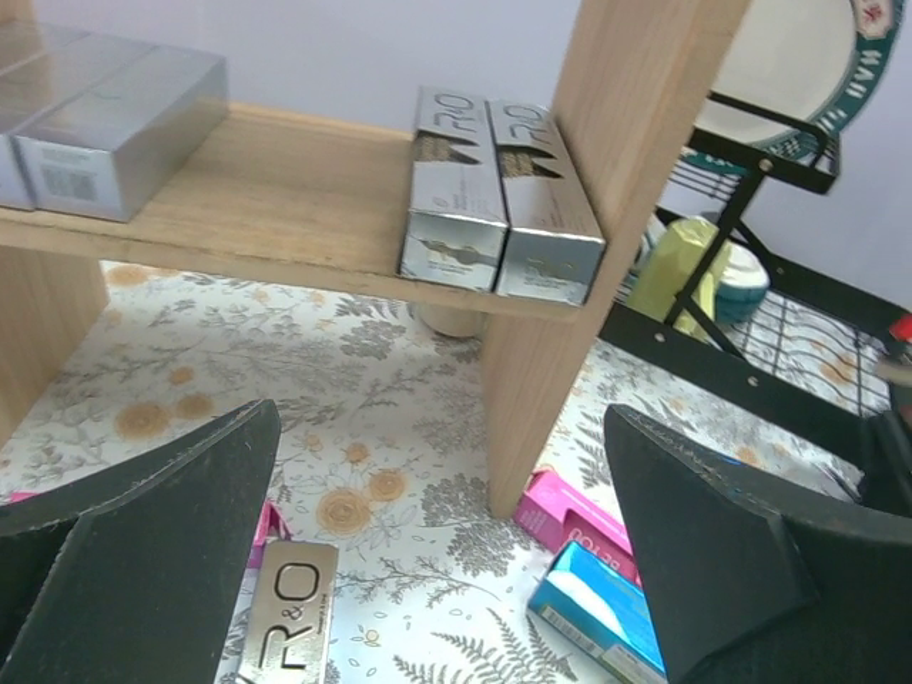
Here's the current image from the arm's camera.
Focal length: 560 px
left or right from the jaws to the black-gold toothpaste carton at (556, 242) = Right.
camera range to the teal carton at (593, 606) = 35 centimetres.
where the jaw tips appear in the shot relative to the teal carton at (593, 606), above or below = Above.
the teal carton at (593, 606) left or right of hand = Right.
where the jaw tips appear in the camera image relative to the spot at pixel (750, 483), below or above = Above.
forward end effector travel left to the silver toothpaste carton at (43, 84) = 21 centimetres.
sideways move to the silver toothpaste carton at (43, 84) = Left: 22 centimetres.
